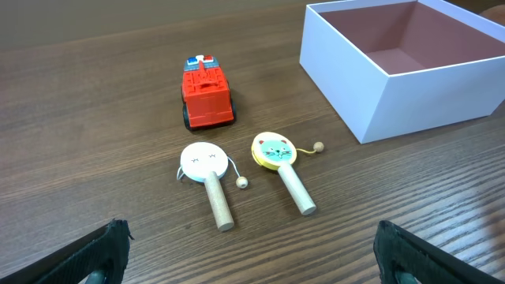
Splitting the photo into two halves along a vertical line through the gripper, is the red toy truck at (x=209, y=106) missing from the right or left part?
a) right
b) left
-> a
Which direction in the picture, right or left, would the red toy truck at (x=209, y=106) travel if it were pushed directly away from the gripper?
a) left
b) right
-> a
